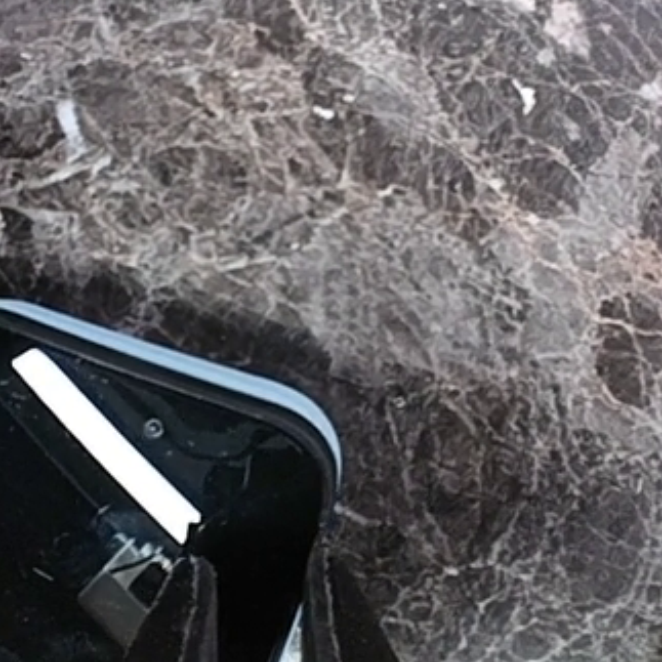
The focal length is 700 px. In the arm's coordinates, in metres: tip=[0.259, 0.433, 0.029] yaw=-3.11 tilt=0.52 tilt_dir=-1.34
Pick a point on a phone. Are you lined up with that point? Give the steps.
Phone: pixel (76, 453)
Spot straight below the gripper: (272, 536)
Offset right in the picture ≈ -0.030 m
Offset up in the picture ≈ 0.017 m
Picture right, in the arm's axes = (cos(yaw), sin(yaw)) = (cos(-3.11), sin(-3.11)) = (-1.000, -0.032)
Picture up, in the arm's axes = (-sin(yaw), cos(yaw)) = (0.032, -1.000)
Move = offset right × picture right + offset up × picture up = -0.030 × (-1.000, -0.032) + 0.017 × (0.032, -1.000) = (0.031, -0.016) m
New position = tip + move = (0.259, 0.433) + (0.031, -0.016) = (0.290, 0.417) m
Length of the move = √(0.031² + (-0.016)²) = 0.035 m
Lined up (within 0.02 m)? 0.035 ≥ 0.02, so no
